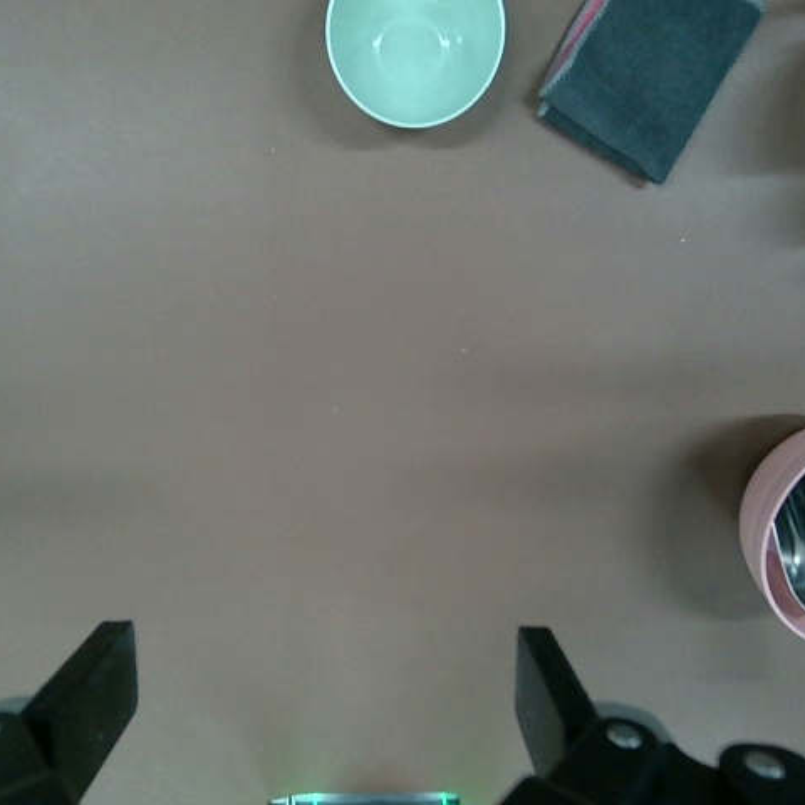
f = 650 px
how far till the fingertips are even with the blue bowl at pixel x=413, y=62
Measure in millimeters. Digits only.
350

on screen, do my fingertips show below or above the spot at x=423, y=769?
above

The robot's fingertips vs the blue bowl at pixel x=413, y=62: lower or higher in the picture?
lower

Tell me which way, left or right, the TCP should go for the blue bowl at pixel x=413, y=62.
right

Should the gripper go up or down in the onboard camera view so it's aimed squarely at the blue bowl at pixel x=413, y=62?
up

